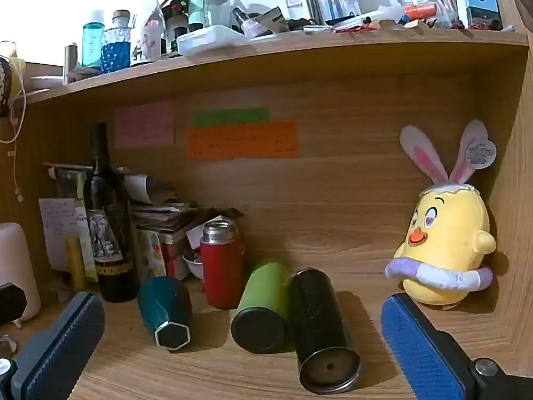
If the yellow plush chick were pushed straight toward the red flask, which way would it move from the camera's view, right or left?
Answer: Left
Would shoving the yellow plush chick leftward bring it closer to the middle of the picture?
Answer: Yes
